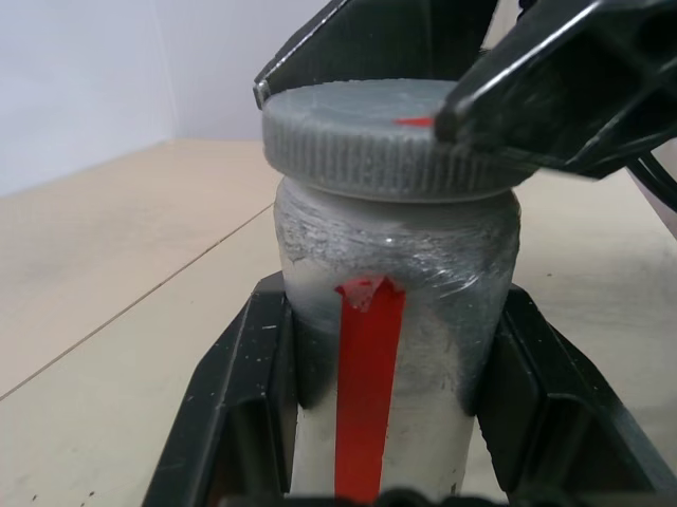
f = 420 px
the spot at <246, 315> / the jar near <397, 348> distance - 2.6 centimeters
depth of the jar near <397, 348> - 6.3 centimeters
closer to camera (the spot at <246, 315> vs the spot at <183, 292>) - the spot at <246, 315>
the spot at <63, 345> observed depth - 25.4 centimeters
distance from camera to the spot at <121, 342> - 25.5 centimeters
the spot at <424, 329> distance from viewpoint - 6.2 centimeters
